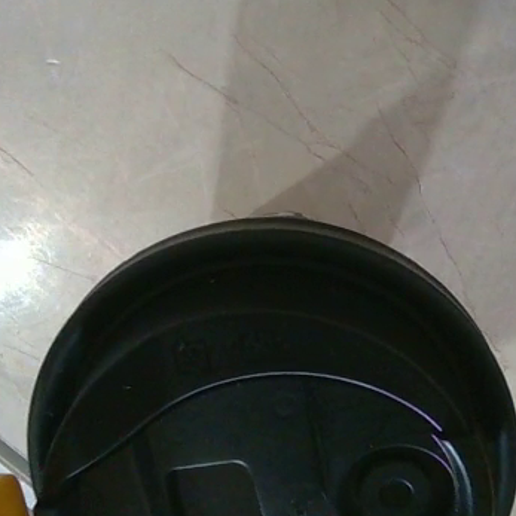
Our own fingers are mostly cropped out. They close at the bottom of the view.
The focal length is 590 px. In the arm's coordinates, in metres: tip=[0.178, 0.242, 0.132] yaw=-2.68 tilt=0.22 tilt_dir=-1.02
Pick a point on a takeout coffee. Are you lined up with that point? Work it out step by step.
Takeout coffee: pixel (275, 417)
Going straight down, the gripper lands at: (277, 504)
Gap right in the image: about 0.000 m
Gap up in the image: about 0.016 m
Image right, in the arm's axes = (cos(yaw), sin(yaw)) = (cos(-2.68), sin(-2.68)) = (-0.895, -0.445)
Image up, in the arm's axes = (-sin(yaw), cos(yaw)) = (0.445, -0.895)
Move = gap right * image right + gap up * image up = 0.000 * (-0.895, -0.445) + 0.016 * (0.445, -0.895) = (0.007, -0.014) m
New position = tip + move = (0.178, 0.242) + (0.007, -0.014) = (0.185, 0.228) m
Distance to move = sqrt(0.007^2 + (-0.014)^2) = 0.016 m
Lined up (within 0.02 m)? 0.016 < 0.02, so yes
